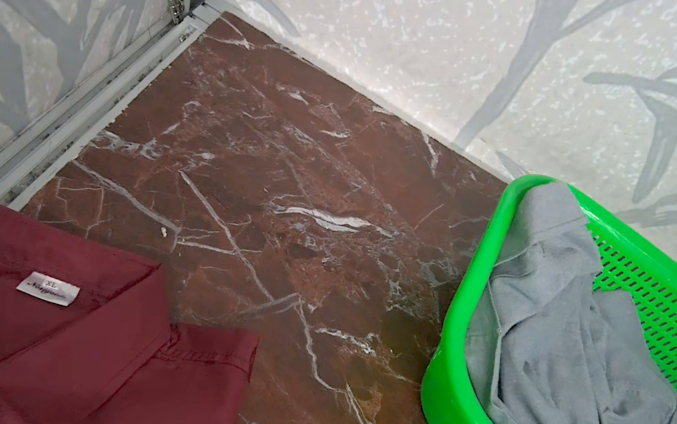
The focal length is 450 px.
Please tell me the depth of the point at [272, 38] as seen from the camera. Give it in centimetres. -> 55.3 centimetres.
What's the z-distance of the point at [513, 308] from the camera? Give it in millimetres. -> 383 millimetres.
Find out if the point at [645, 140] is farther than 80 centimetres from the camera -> No.
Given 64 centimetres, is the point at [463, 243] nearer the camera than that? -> Yes.
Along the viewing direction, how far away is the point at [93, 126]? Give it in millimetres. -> 391 millimetres.
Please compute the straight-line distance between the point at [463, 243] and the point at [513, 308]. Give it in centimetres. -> 12.1 centimetres.
